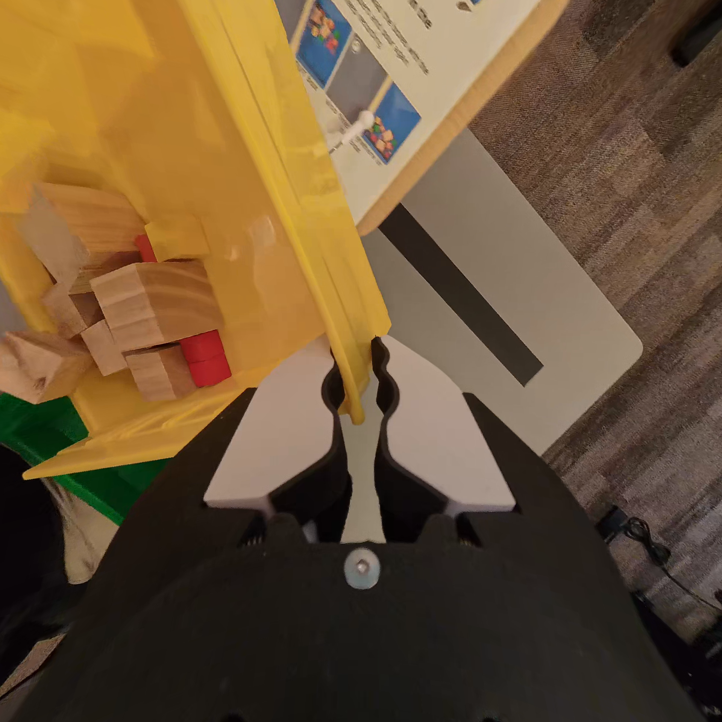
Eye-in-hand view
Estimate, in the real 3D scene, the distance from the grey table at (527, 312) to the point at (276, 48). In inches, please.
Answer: About 18.8 inches
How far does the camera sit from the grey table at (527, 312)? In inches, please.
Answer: About 19.1 inches
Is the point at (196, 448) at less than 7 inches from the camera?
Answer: Yep
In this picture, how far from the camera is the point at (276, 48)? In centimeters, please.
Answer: About 11.7 centimeters
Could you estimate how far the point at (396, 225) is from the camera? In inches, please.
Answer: About 17.4 inches
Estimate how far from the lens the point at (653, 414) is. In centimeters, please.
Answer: About 135.5 centimeters
